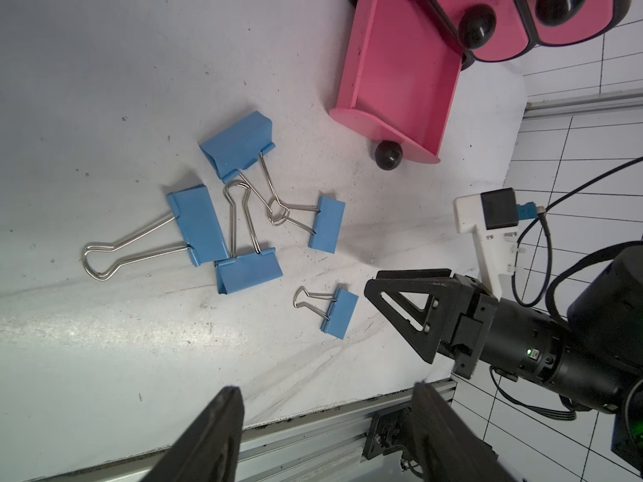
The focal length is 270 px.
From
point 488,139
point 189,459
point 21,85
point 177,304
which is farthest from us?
point 488,139

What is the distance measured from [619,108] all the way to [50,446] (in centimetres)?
107.6

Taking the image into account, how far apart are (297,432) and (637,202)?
2.681ft

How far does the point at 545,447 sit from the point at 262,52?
0.87m

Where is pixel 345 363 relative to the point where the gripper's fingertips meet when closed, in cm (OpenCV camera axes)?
(3.4, 10.4, 27.1)

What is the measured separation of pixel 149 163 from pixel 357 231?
22.5 centimetres

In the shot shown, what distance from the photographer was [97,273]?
0.16m

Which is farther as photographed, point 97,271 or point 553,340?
point 553,340

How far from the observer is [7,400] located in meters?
0.14

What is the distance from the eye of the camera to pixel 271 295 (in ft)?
0.84

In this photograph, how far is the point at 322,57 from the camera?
24.6cm

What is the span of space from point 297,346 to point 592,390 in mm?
239

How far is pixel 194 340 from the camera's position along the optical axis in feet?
0.70

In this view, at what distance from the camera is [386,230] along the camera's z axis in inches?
14.78

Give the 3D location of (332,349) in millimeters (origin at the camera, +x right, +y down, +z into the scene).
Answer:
(13, 128, 341)

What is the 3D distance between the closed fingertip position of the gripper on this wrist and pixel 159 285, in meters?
0.15

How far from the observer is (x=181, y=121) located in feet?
0.58

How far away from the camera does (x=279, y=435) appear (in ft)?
0.99

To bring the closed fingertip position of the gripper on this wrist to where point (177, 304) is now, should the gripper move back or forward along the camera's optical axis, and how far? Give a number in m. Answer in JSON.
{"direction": "forward", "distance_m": 0.103}

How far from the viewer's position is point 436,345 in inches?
8.37

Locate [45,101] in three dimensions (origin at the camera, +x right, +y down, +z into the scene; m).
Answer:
(-0.140, -0.066, 0.135)

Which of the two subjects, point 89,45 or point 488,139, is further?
point 488,139

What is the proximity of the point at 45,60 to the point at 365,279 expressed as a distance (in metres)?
0.33

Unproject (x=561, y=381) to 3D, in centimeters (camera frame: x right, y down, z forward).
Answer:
(17.2, 9.5, 19.7)

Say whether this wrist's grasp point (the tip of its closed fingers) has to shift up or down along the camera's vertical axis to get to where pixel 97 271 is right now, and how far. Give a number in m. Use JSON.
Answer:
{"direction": "up", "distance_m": 0.033}

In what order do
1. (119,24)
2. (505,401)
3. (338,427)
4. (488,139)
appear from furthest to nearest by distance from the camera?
(505,401), (488,139), (338,427), (119,24)

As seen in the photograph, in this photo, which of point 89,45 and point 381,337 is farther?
point 381,337
